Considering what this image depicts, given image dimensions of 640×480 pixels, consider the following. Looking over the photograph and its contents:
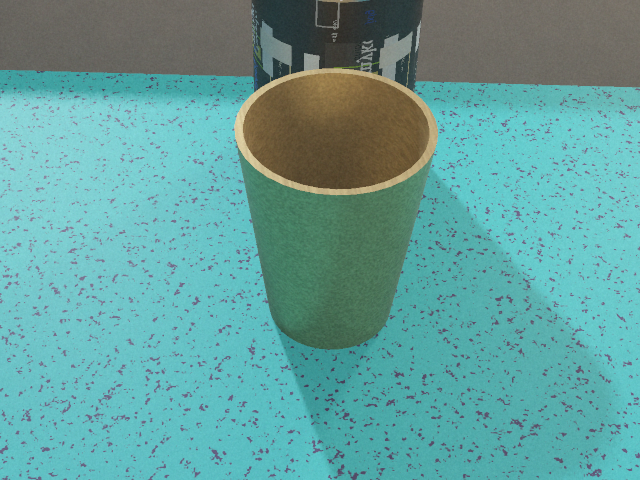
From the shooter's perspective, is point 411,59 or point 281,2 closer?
point 281,2

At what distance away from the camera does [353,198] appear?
0.35m

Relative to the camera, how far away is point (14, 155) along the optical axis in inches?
20.03

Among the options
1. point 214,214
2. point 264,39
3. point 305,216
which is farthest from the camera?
point 214,214

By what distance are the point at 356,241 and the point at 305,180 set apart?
65 millimetres

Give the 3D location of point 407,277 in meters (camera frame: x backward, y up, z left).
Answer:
(-0.455, -0.016, -0.038)

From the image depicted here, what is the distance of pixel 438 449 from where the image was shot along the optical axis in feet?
1.29

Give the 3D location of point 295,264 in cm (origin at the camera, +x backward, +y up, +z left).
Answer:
(-38.8, -0.9, 0.9)

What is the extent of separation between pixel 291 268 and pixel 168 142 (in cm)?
15.4

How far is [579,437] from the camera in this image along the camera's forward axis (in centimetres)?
39.7

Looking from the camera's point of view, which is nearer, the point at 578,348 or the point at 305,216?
the point at 305,216

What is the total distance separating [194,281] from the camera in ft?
1.48

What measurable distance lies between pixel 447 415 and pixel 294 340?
6.9cm

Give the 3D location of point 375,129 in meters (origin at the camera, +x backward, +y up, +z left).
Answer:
(-0.413, 0.043, -0.022)

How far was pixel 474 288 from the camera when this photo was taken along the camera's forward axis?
0.45m

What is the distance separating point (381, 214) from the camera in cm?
36.7

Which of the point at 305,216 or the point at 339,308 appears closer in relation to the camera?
the point at 305,216

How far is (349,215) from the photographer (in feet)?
1.19

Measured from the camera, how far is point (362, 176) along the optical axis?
1.405 feet

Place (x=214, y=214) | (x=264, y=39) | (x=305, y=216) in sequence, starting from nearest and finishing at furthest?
(x=305, y=216)
(x=264, y=39)
(x=214, y=214)

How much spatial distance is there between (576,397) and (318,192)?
0.454 feet

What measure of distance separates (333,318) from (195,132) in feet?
0.52

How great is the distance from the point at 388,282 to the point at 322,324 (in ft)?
0.10
